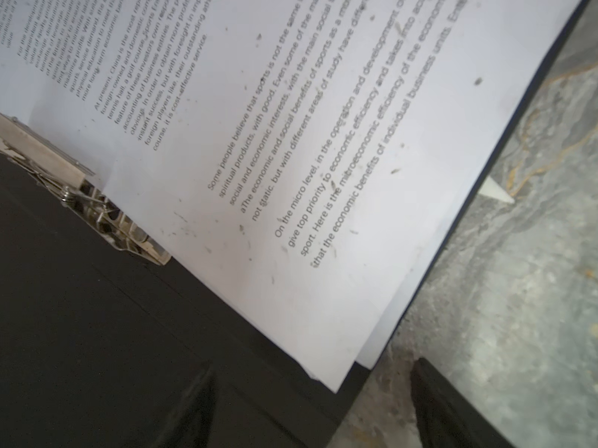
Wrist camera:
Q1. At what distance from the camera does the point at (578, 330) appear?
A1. 7.7 cm.

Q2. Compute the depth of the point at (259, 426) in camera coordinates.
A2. 11.3 cm.

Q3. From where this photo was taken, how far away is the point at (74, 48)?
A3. 14.4 cm.

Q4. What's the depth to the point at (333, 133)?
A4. 9.9 cm.

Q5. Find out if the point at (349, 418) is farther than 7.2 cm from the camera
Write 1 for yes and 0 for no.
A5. 1

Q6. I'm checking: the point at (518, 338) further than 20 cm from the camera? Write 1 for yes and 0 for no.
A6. 0

